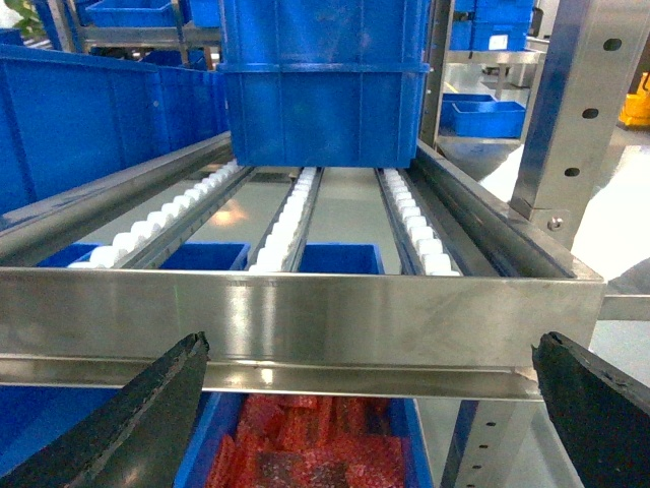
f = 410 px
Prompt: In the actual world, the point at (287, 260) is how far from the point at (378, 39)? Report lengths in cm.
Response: roughly 43.6 centimeters

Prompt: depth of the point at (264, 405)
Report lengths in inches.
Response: roughly 31.2 inches

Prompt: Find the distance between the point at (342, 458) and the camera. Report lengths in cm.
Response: roughly 65.2 centimeters

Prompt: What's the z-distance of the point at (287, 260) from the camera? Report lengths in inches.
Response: roughly 14.3 inches

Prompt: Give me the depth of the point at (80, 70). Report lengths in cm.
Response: roughly 51.3 centimeters

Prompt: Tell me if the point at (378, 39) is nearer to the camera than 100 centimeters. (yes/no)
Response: yes

